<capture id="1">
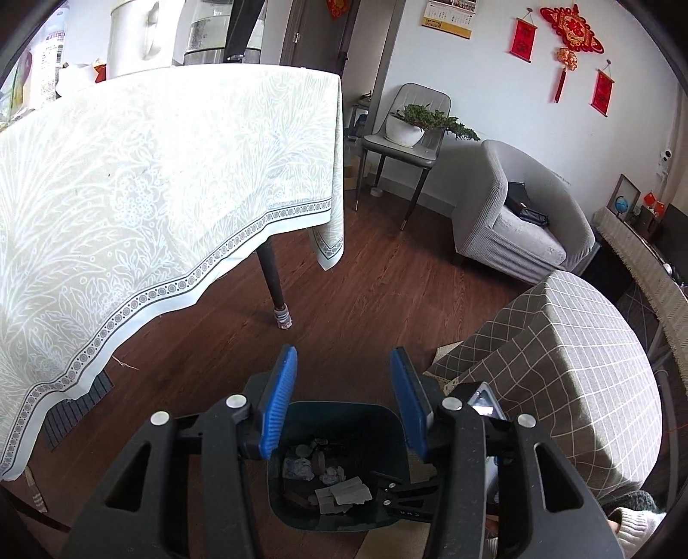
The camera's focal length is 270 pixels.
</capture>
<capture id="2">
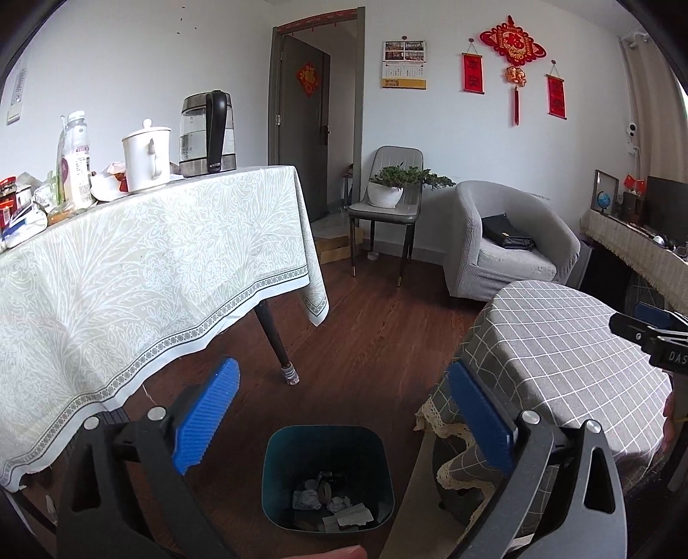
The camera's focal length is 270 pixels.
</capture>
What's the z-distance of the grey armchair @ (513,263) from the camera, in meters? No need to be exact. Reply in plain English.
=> The range from the camera to the grey armchair @ (513,263) is 1.09 m.
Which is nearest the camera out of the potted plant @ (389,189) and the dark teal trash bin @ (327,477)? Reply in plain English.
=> Out of the potted plant @ (389,189) and the dark teal trash bin @ (327,477), closest to the camera is the dark teal trash bin.
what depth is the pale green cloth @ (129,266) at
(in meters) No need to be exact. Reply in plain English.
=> The z-distance from the camera to the pale green cloth @ (129,266) is 0.29 m.
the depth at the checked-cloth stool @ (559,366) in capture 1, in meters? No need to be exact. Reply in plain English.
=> From the lens, the checked-cloth stool @ (559,366) in capture 1 is about 0.24 m away.
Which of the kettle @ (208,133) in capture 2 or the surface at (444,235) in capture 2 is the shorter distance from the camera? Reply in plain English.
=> Weighing the kettle @ (208,133) in capture 2 against the surface at (444,235) in capture 2 for camera distance, the nearer is the kettle @ (208,133) in capture 2.
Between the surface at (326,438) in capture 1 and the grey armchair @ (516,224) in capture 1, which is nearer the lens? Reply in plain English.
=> Between the grey armchair @ (516,224) in capture 1 and the surface at (326,438) in capture 1, the one closer to the camera is the surface at (326,438) in capture 1.
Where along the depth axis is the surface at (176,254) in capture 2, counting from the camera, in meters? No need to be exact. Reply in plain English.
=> The picture puts the surface at (176,254) in capture 2 at a depth of 0.35 m.
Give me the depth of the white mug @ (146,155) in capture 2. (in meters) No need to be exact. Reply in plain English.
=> The camera sees the white mug @ (146,155) in capture 2 at a depth of 0.29 m.
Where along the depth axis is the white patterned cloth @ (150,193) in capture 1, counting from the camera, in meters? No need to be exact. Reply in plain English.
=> Along the camera's viewing axis, the white patterned cloth @ (150,193) in capture 1 is 0.19 m out.
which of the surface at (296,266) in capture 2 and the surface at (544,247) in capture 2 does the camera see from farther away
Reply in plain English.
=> When the surface at (296,266) in capture 2 and the surface at (544,247) in capture 2 are compared by camera distance, the farther is the surface at (544,247) in capture 2.
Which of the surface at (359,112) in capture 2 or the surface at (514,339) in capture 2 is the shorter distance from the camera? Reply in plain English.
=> Comparing how far the surface at (359,112) in capture 2 and the surface at (514,339) in capture 2 are from the camera, the nearer is the surface at (514,339) in capture 2.
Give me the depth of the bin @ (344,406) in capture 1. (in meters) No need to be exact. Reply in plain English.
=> The estimated depth of the bin @ (344,406) in capture 1 from the camera is 0.42 m.
